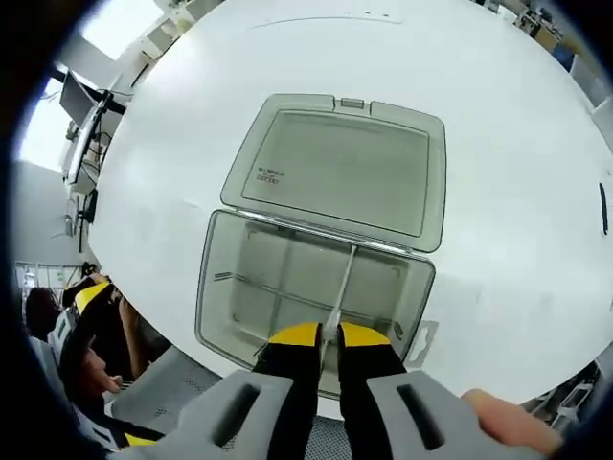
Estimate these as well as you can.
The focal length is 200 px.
checking depth order, the tray @ (213, 287) or the small label @ (420, 341) nearer the camera?
small label

is the long cross partition @ (279, 294) closer than 40 cm to the camera
Yes or no?
Yes.

which is nearer, the lid @ (335, 162) or the surface at (154, 214)
lid @ (335, 162)

please estimate depth for the surface at (397, 315)
Report lengths in cm. Round it. Digits only.
15

